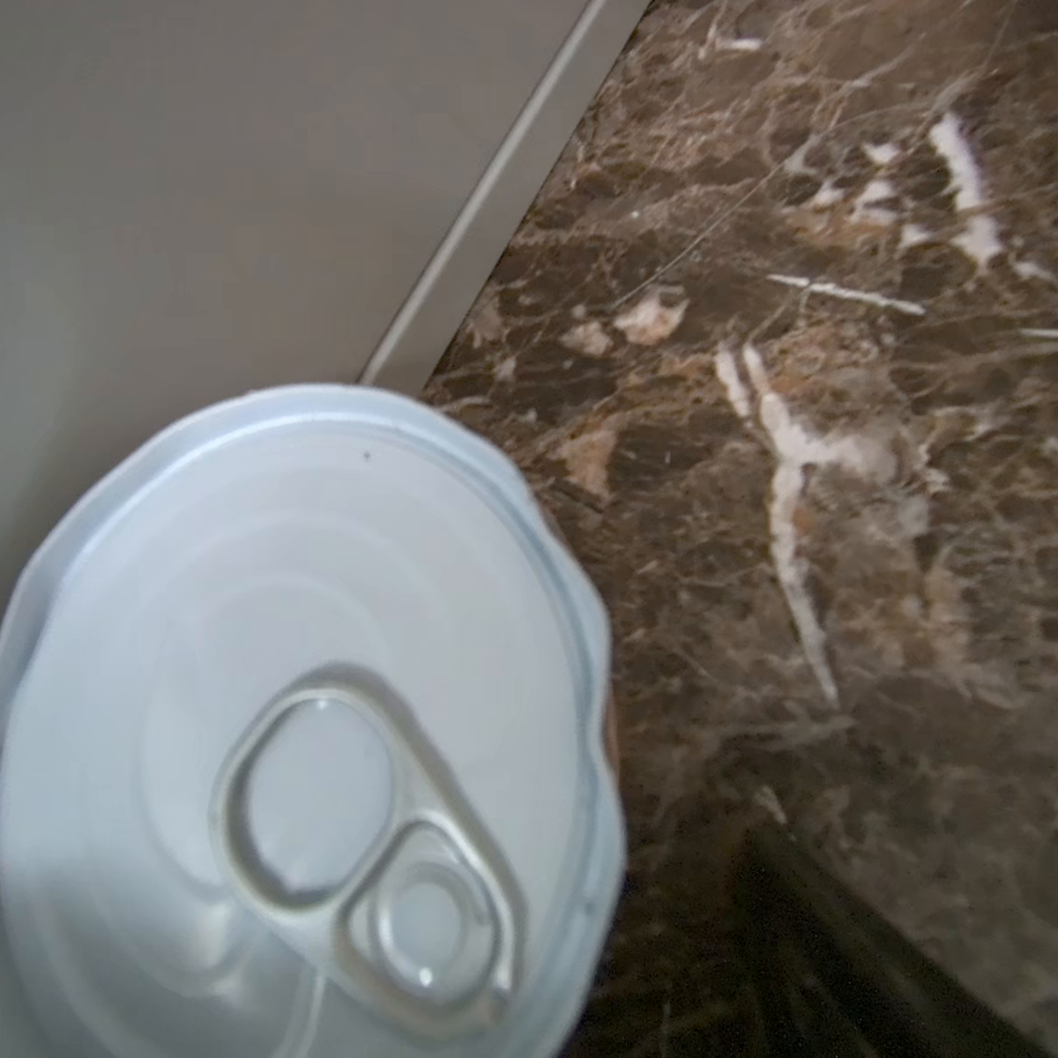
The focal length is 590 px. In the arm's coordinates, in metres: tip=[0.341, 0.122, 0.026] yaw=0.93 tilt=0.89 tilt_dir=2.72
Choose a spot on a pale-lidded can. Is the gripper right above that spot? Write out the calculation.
Pale-lidded can: pixel (279, 733)
Going straight down, the gripper lands at: (441, 861)
Gap right in the picture ≈ -0.005 m
Gap up in the picture ≈ 0.015 m
Picture right, in the arm's axes = (cos(yaw), sin(yaw)) = (cos(0.93), sin(0.93)) = (0.598, 0.802)
Picture up, in the arm's axes = (-sin(yaw), cos(yaw)) = (-0.802, 0.598)
Move = gap right * picture right + gap up * picture up = -0.005 * (0.598, 0.802) + 0.015 * (-0.802, 0.598) = (-0.015, 0.005) m
New position = tip + move = (0.341, 0.122) + (-0.015, 0.005) = (0.326, 0.127) m
Length of the move = sqrt((-0.015)^2 + 0.005^2) = 0.016 m
Lined up (within 0.02 m)? 0.016 < 0.02, so yes
